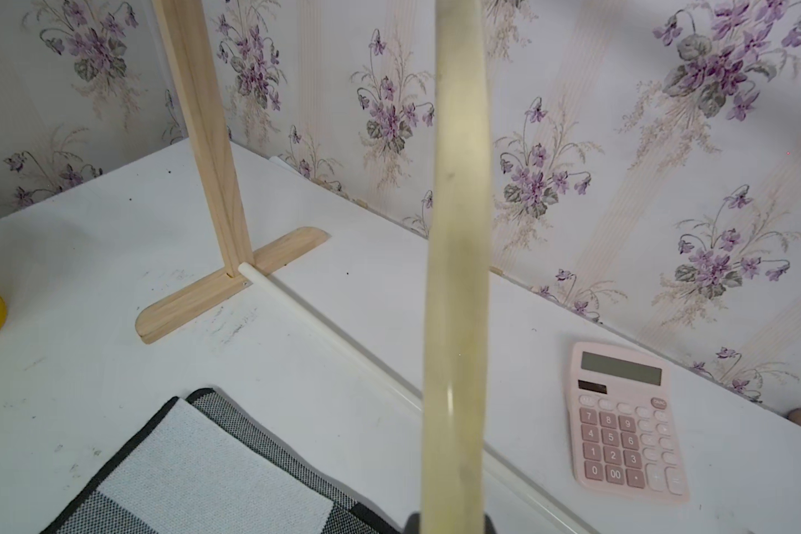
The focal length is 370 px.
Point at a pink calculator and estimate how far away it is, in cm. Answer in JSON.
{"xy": [624, 439], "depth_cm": 38.2}
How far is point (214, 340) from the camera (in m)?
0.376
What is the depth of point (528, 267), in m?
0.544
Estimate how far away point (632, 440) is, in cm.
38.4
